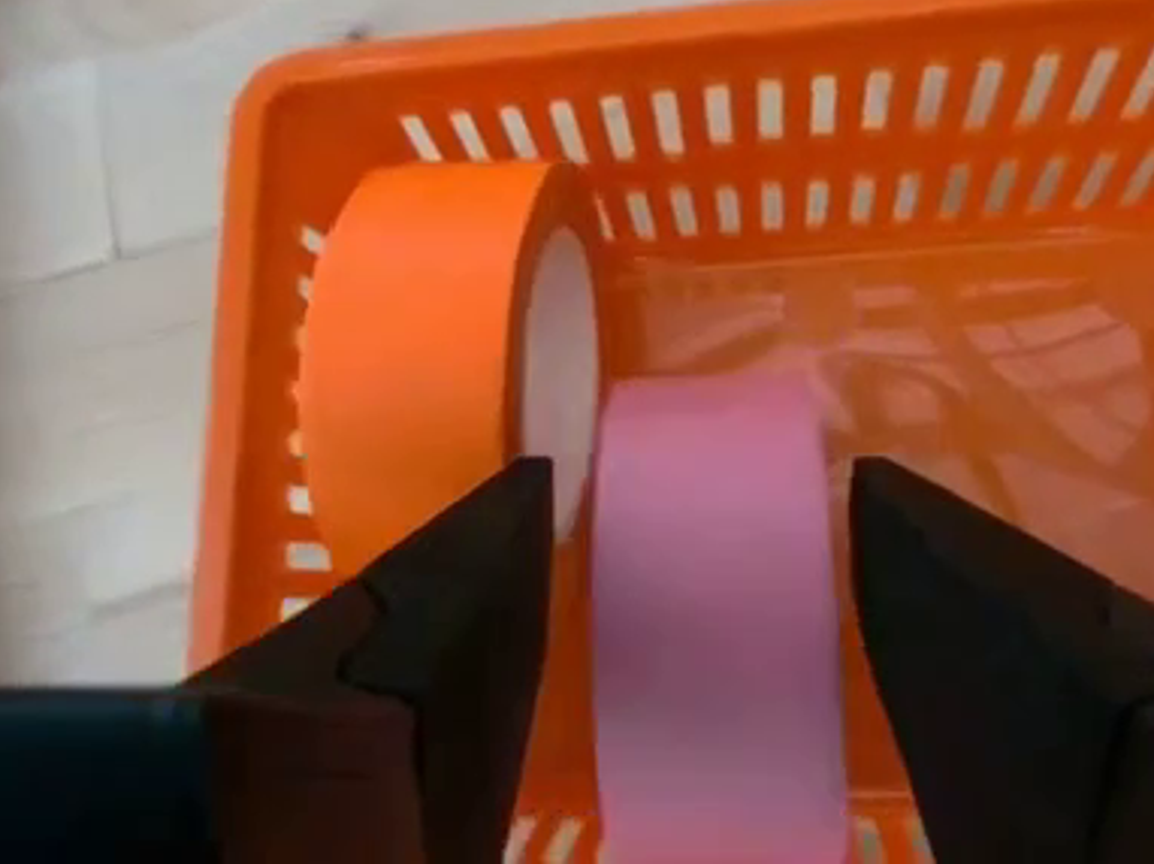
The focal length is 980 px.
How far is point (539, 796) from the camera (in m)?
0.151
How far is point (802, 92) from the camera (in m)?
0.130
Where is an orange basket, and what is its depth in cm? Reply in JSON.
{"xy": [1125, 209], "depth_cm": 15.6}
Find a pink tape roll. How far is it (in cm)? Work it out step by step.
Pixel: (714, 602)
Edges: (593, 626), (838, 616)
Size in pixels = √((838 - 593)² + (626 - 616)²) = 245 px
Actual size ≈ 2.4 cm
Distance = focal length × actual size / size in pixels = 980 × 2.4 / 245 = 9.6 cm
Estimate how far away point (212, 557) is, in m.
0.117
